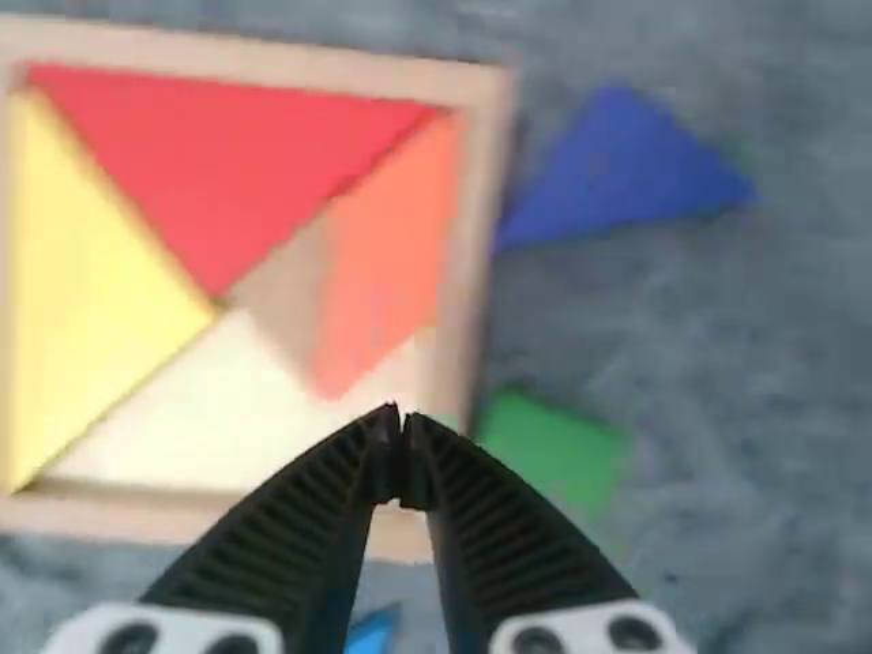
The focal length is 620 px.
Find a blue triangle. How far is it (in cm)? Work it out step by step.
Pixel: (612, 169)
Endpoints: (603, 87), (626, 222)
Apparent size = √((626 - 603)² + (222 - 87)²) = 137 px
Physical size ≈ 3.3 cm
Depth = focal length · physical size / apparent size = 620 · 3.3 / 137 = 14.9 cm
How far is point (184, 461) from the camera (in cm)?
16.6
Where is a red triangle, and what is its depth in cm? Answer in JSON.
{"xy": [225, 169], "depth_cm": 15.4}
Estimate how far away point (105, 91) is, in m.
0.153
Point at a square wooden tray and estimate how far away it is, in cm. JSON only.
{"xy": [489, 206], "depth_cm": 15.7}
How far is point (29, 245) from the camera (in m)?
0.156
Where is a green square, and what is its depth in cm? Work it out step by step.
Pixel: (553, 450)
Endpoints: (481, 415), (615, 482)
Apparent size = √((615 - 481)² + (482 - 415)²) = 150 px
Physical size ≈ 4.1 cm
Depth = focal length · physical size / apparent size = 620 · 4.1 / 150 = 16.9 cm
